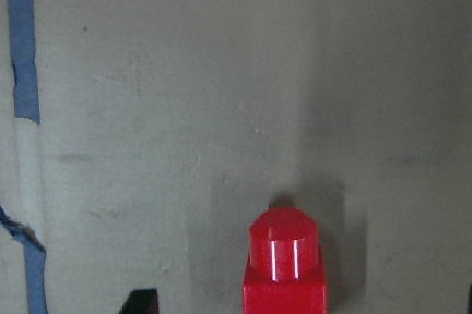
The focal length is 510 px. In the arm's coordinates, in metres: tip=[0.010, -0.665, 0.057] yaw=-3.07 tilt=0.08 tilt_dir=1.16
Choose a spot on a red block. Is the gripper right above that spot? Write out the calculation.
Red block: pixel (284, 290)
Spot straight below the gripper: (307, 255)
Error right in the image ≈ -0.009 m
Error up in the image ≈ -0.010 m
Image right, in the arm's axes = (cos(yaw), sin(yaw)) = (cos(-3.07), sin(-3.07)) = (-0.997, -0.072)
Image up, in the arm's axes = (-sin(yaw), cos(yaw)) = (0.072, -0.997)
Move = error right × image right + error up × image up = -0.009 × (-0.997, -0.072) + (-0.010) × (0.072, -0.997) = (0.008, 0.011) m
New position = tip + move = (0.010, -0.665) + (0.008, 0.011) = (0.018, -0.654) m
Distance to move = √(0.008² + 0.011²) = 0.014 m
Lined up (within 0.02 m)? 0.014 < 0.02, so yes
